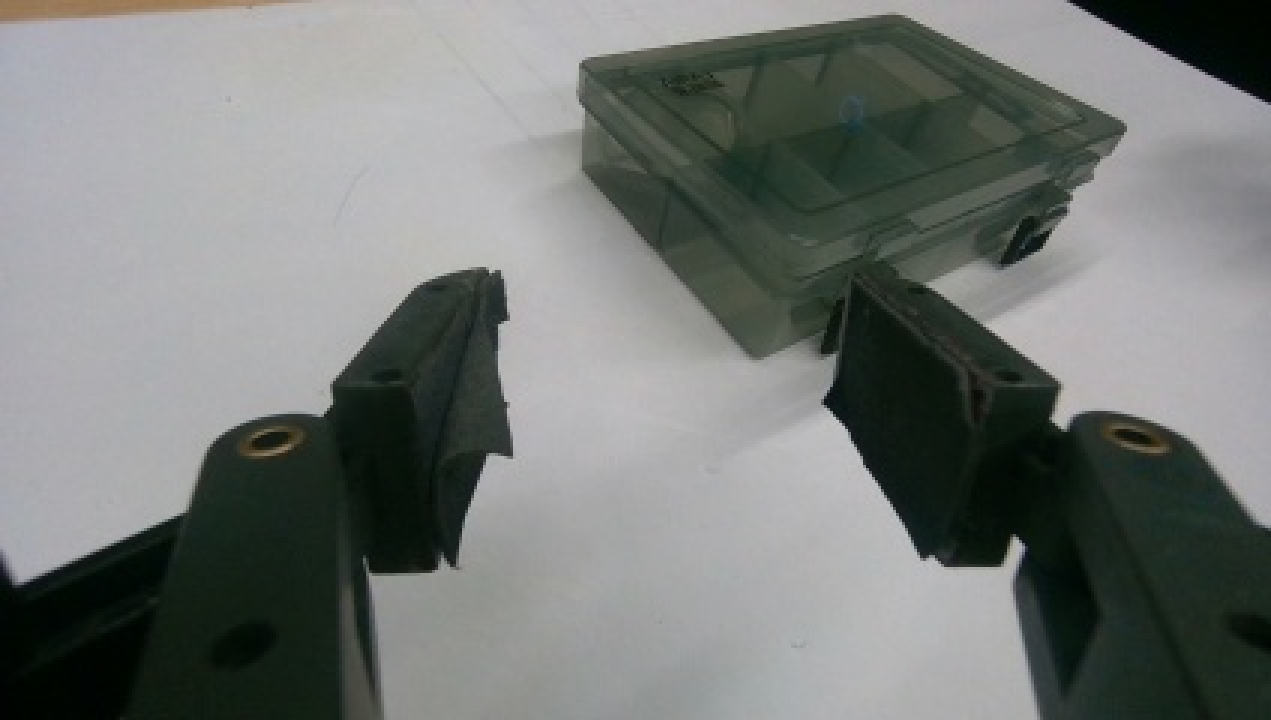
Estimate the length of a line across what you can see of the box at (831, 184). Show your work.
Real size ≈ 21.1 cm
Edges: (626, 214), (1115, 143)
Size in pixels = √((1115 - 626)² + (214 - 143)²) = 494 px
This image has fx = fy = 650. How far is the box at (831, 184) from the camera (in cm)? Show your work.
Depth = focal length · real size / size in pixels = 650 · 21.1 / 494 = 27.8 cm
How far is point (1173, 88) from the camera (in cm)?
47.8
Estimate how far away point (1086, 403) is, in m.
0.25
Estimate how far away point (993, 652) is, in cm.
17.9
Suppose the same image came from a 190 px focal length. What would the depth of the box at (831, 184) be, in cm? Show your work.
Depth = focal length · real size / size in pixels = 190 · 21.1 / 494 = 8.1 cm
